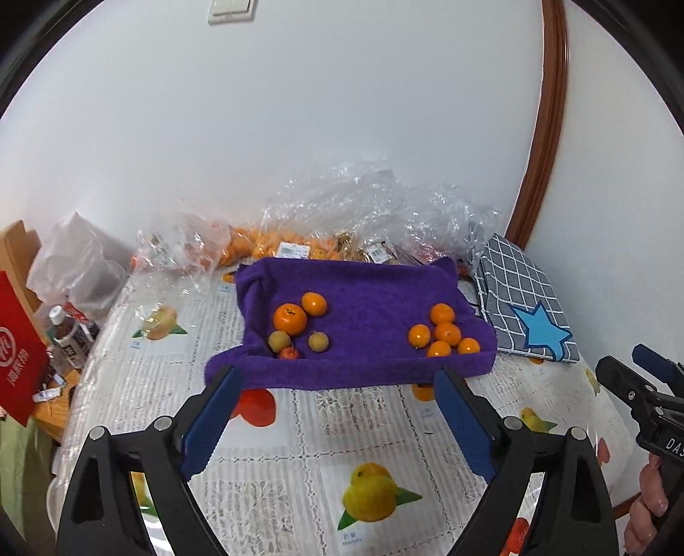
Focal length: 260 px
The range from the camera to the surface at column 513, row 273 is 48.2 cm.
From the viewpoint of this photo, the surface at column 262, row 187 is 48.6 cm away.
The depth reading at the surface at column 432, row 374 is 30.3 cm.
